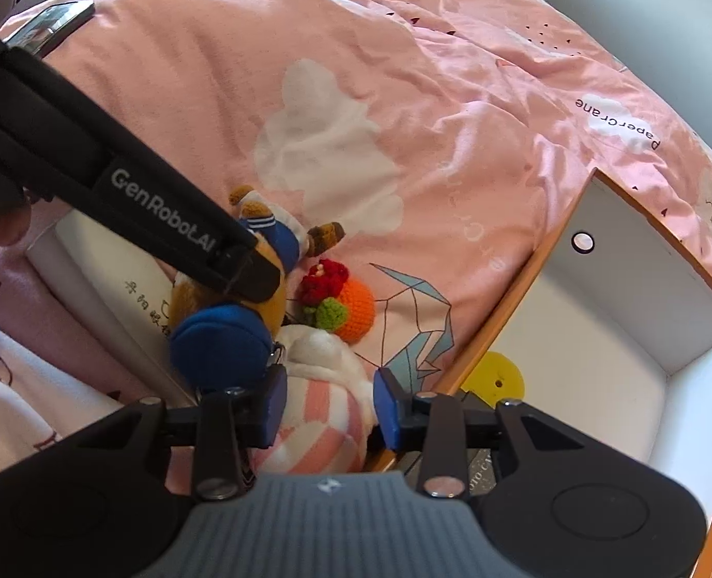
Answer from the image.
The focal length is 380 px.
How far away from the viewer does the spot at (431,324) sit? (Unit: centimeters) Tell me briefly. Roughly 28.8 centimeters.
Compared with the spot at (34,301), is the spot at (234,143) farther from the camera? Yes.
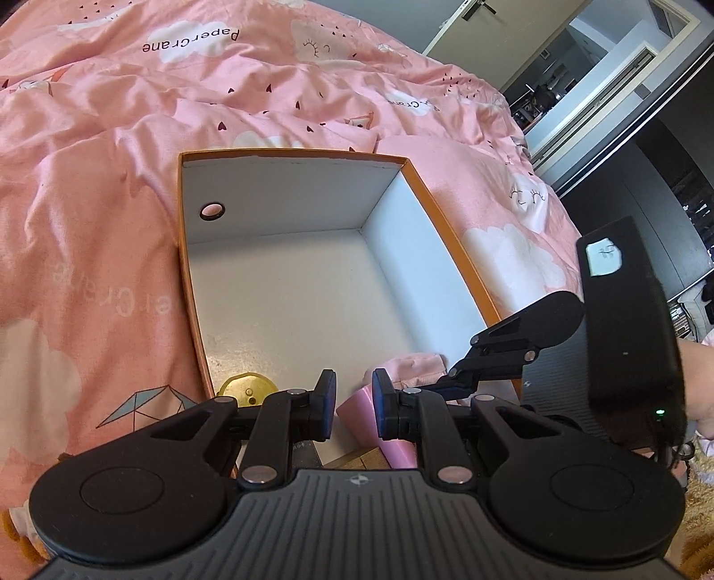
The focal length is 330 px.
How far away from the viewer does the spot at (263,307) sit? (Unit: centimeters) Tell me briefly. Roughly 30.4 centimeters.
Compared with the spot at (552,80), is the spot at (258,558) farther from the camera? No.
